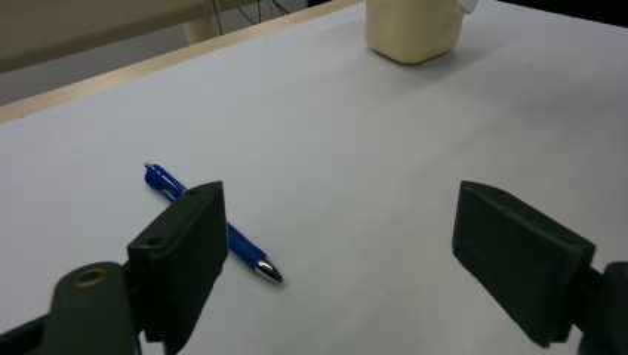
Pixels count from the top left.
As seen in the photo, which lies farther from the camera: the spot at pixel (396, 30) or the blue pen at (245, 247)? spot at pixel (396, 30)
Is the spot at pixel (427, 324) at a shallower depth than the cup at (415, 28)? yes
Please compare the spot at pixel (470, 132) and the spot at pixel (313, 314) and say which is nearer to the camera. spot at pixel (313, 314)
